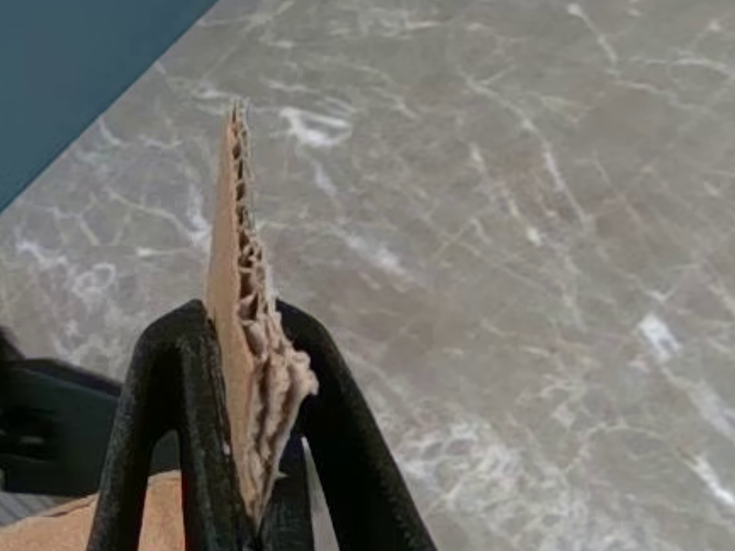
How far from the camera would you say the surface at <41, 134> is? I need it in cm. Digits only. 48.3
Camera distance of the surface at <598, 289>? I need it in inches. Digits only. 12.7
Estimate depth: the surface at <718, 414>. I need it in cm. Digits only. 28.4
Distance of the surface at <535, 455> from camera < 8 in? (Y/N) N
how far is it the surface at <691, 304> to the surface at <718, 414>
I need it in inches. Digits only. 1.4
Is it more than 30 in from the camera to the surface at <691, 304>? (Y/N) N
